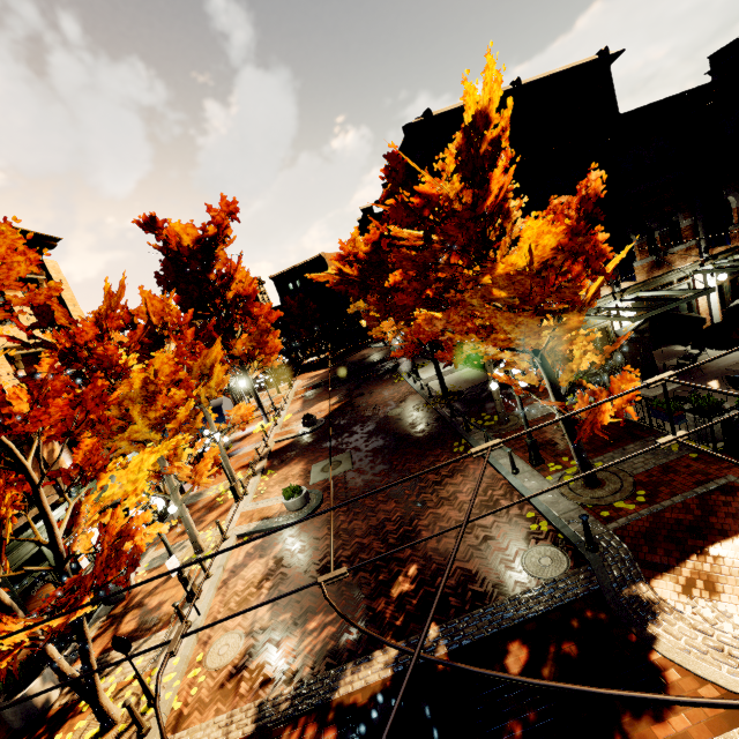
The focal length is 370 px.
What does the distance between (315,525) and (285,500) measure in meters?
1.85

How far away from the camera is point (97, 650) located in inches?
425

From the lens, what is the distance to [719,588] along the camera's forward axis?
664 centimetres

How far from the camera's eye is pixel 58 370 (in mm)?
9469

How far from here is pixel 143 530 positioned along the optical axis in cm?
766

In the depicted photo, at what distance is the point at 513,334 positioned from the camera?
803 cm

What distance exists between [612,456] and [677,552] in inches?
148

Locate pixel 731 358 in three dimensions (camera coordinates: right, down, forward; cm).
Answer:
(1357, -41, 1385)

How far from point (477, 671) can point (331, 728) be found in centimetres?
703

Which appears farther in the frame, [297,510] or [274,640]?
[297,510]

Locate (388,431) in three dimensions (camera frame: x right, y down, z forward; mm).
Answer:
(994, 3224, 19281)

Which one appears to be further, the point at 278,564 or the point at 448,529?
the point at 278,564

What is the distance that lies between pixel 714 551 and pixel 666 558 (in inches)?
32.1

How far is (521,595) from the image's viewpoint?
7895 mm

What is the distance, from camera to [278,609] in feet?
32.8

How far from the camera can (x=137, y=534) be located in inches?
282

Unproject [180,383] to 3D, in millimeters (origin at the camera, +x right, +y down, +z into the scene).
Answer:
(-7353, 562, 14391)

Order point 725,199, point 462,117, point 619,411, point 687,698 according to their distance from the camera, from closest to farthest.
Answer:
point 687,698 < point 619,411 < point 725,199 < point 462,117

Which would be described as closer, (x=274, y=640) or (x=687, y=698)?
(x=687, y=698)

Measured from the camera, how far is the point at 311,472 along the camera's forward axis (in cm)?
1769

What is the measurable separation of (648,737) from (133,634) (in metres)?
12.6

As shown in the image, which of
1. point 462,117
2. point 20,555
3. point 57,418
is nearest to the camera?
point 57,418

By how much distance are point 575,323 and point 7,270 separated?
34.6 ft
